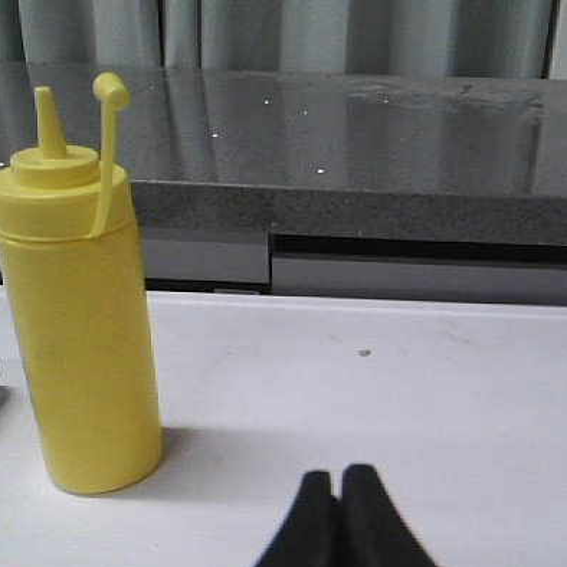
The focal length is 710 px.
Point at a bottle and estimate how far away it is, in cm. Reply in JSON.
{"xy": [62, 209], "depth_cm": 30.2}
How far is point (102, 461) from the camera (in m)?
0.36
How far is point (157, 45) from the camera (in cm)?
110.5
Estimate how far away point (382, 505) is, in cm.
9.9
